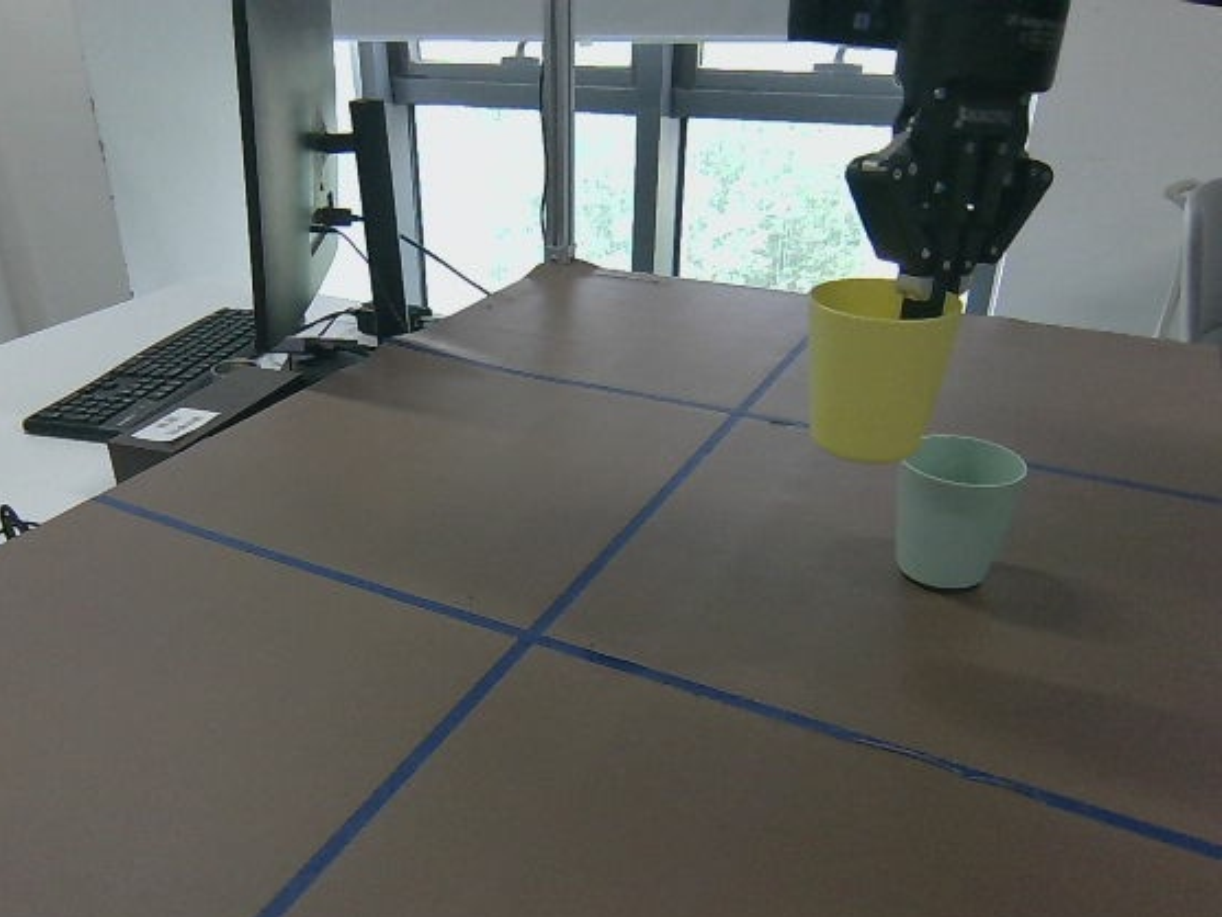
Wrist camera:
Operator: how far away is the keyboard from the camera in this shot
I need it in cm.
Robot: 124
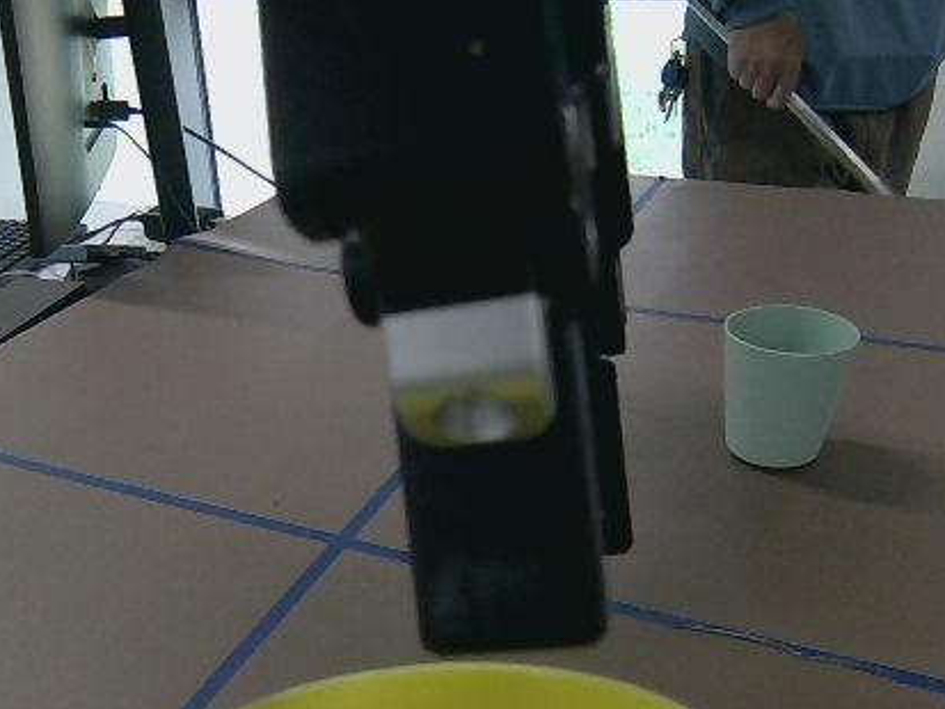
Operator: how far away is the green cup @ x=788, y=351 from the camera in this shot
I need it in cm.
Robot: 67
